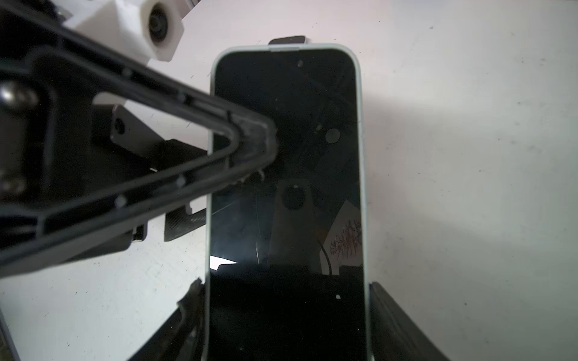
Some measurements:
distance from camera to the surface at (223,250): 3.3 in
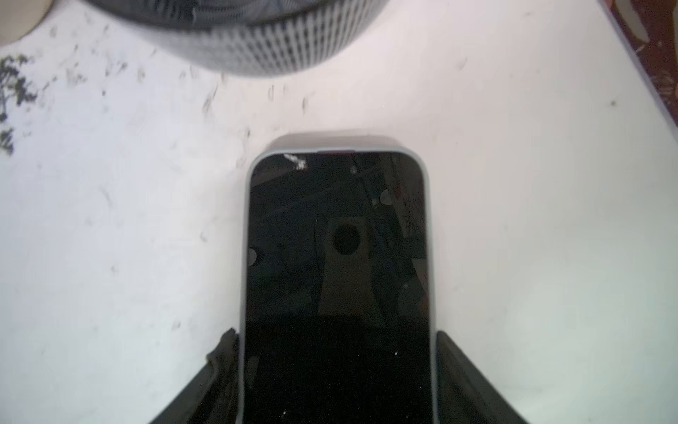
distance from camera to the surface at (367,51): 4.4 in
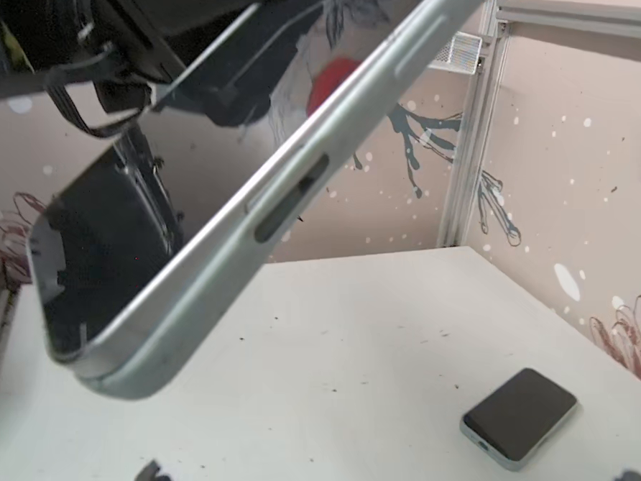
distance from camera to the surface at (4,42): 9.6 in
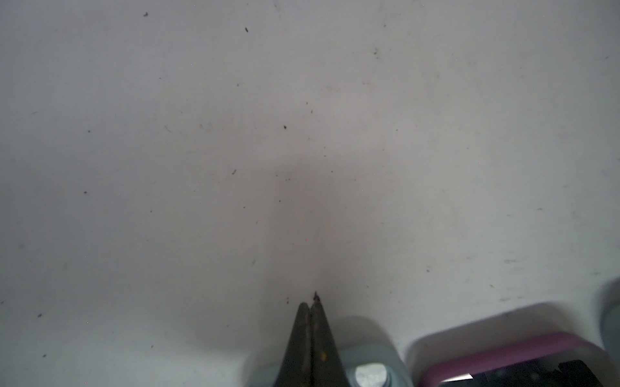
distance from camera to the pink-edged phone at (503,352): 3.6 in
